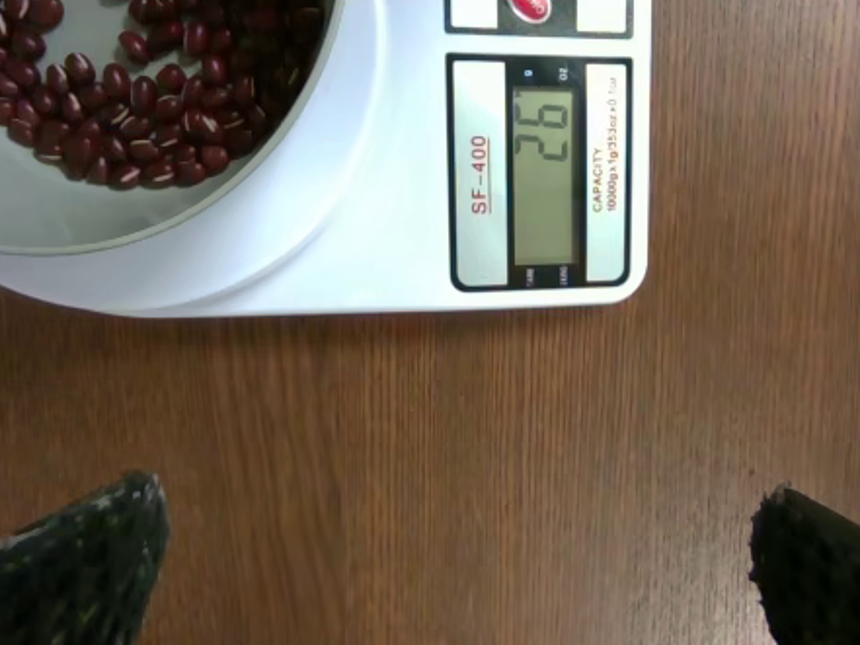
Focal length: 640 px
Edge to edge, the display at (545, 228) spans 0.7 inches.
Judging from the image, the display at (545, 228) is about 2.0 inches long.
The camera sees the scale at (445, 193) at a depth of 7.3 inches.
